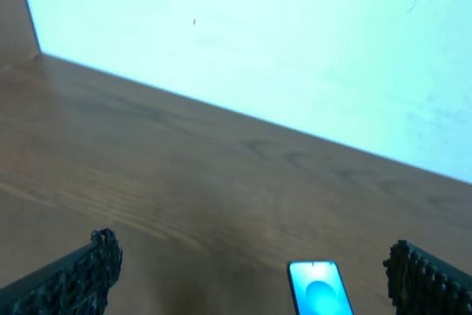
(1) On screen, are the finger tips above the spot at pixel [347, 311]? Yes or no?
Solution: Yes
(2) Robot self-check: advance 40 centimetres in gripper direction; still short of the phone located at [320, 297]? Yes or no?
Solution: No
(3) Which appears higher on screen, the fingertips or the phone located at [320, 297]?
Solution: The fingertips
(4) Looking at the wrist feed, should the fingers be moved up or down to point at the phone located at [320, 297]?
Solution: down
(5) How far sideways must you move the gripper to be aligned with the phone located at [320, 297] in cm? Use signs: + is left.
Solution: -8.7
